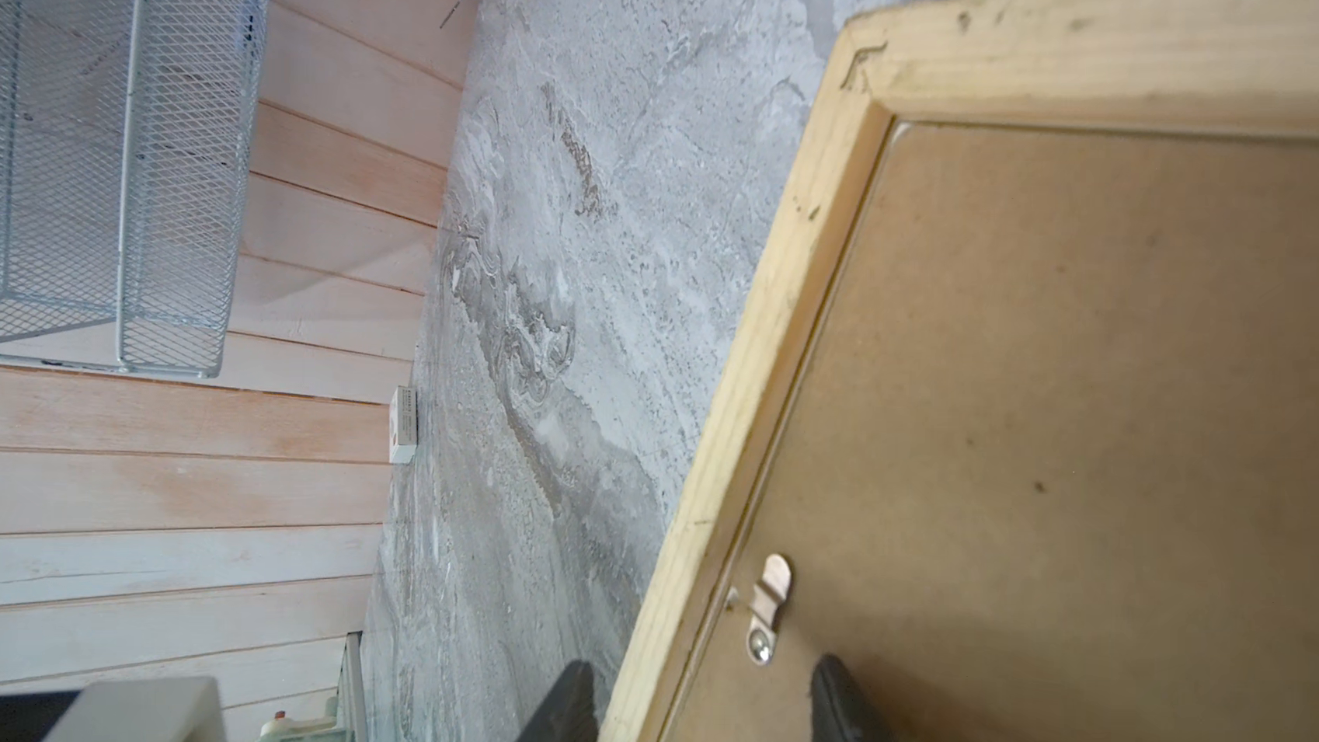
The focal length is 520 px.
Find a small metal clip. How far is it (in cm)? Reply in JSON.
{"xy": [771, 589], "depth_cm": 11.0}
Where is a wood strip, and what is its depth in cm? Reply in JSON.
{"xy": [269, 502], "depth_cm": 53.4}
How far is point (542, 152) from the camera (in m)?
0.28
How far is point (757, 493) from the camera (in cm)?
11.5
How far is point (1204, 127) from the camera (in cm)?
6.3
